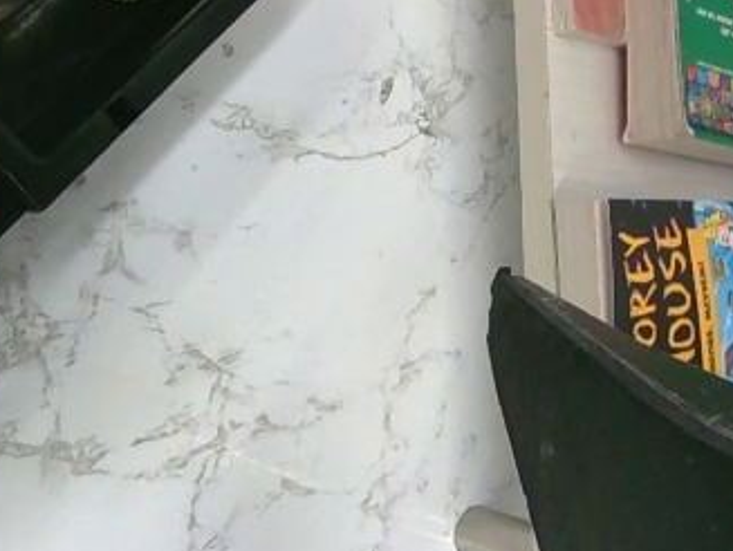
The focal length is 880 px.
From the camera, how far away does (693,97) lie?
0.36 metres

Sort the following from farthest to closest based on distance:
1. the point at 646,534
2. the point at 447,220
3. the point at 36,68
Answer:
the point at 447,220 > the point at 36,68 > the point at 646,534

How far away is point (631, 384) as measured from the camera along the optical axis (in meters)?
0.10

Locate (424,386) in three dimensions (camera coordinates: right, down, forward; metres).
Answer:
(0.024, 0.047, 0.396)

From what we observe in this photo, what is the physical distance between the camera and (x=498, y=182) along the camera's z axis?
1.404ft

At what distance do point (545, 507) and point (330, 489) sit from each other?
0.24 meters

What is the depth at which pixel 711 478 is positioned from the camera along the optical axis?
0.09m

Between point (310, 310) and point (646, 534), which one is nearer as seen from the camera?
point (646, 534)

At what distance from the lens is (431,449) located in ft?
1.31

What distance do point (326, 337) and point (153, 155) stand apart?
0.10 m

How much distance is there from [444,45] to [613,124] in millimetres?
85

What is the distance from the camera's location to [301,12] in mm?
357

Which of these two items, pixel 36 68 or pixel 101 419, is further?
pixel 101 419

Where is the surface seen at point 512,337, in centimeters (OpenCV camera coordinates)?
(2.2, 0.9, 14.1)

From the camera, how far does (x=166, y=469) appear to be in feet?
1.04

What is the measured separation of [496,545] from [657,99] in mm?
197

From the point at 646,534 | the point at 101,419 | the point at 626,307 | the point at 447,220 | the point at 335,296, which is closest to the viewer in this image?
the point at 646,534

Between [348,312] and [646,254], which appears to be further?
[348,312]

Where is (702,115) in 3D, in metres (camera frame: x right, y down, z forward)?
(0.133, -0.065, 0.363)

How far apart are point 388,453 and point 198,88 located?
0.565ft

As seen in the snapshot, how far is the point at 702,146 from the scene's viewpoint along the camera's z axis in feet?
1.23

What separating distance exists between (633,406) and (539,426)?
33mm

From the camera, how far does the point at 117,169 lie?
305 mm
